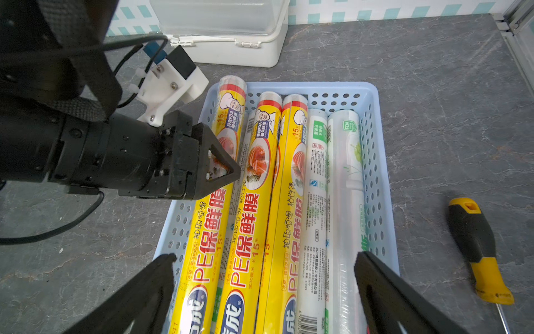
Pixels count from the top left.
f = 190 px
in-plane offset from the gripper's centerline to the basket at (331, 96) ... right 10.4 centimetres, up 4.4 centimetres
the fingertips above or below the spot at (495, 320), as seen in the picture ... above
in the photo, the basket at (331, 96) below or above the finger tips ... above
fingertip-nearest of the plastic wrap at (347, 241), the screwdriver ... the plastic wrap
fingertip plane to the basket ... 24.2 centimetres
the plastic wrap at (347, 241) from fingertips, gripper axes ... right 10.1 centimetres, down 9.3 centimetres, forward 10.1 centimetres
